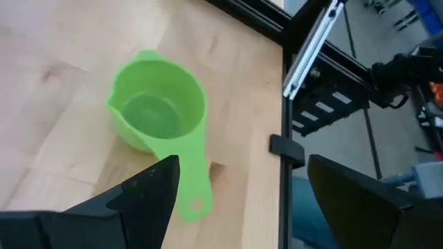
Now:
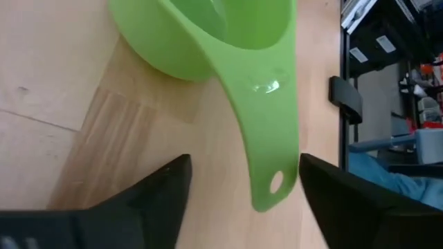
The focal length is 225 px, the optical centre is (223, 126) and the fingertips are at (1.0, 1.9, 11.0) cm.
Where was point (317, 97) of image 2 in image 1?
[259, 149]
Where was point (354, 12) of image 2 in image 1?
[290, 85]
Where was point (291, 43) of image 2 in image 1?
[202, 130]
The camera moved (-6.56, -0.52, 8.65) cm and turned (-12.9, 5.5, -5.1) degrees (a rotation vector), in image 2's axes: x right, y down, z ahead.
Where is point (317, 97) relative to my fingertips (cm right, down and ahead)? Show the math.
Match in image 1: (259, 149)
Lens distortion: small
Without the rotation = (259, 149) rotated by (12.9, -5.5, 5.1) degrees = (237, 100)
Shift in x = 237 - 317 = -80 px
Pixels from centre = 237 - 223 = 14 px
Depth = (focal length * move right - pixels from centre * move ahead) / shift = (225 * (-6.56) - 14 * 8.65) / (-80) = (-1476 - 121.1) / (-80) = -1597.1 / (-80) = 20.0 cm
Right of the camera = (x - centre x) * depth / focal length = (317 - 223) * 20.0 / 225 = 8.4 cm
Down from the camera = (y - centre y) * depth / focal length = (97 - 126) * 20.0 / 225 = -2.6 cm
Offset = (right, down, depth) - fingertips = (8.4, -2.6, 20.0) - (1.0, 1.9, 11.0) = (7.4, -4.5, 9.0) cm
Would closing now pinch that exact spot? no
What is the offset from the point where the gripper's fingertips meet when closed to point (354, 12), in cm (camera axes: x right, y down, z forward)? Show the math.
Match in image 1: (290, 85)
Lens distortion: small
Without the rotation = (290, 85) rotated by (12.9, -5.5, 5.1) degrees = (276, 37)
Shift in x = 276 - 354 = -78 px
Pixels from centre = 276 - 223 = 53 px
Depth = (focal length * move right - pixels from centre * move ahead) / shift = (225 * (-6.56) - 53 * 8.65) / (-78) = (-1476 - 458.45) / (-78) = -1934.45 / (-78) = 24.8 cm
Right of the camera ≈ 14.6 cm
Down from the camera ≈ -12.8 cm
Offset = (right, down, depth) - fingertips = (14.6, -12.8, 24.8) - (1.0, 1.9, 11.0) = (13.6, -14.7, 13.8) cm
Would closing now pinch that exact spot? no
